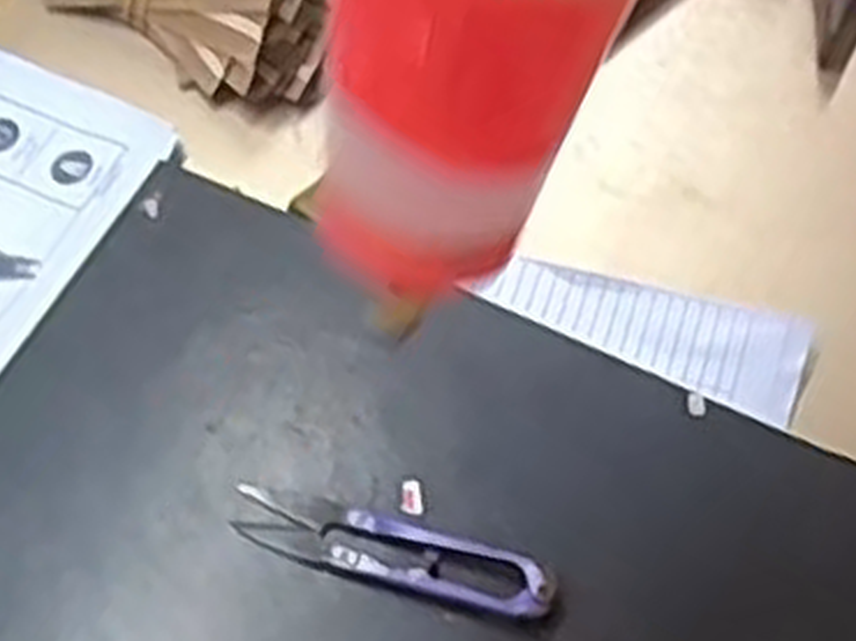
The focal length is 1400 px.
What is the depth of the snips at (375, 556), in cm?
43.0
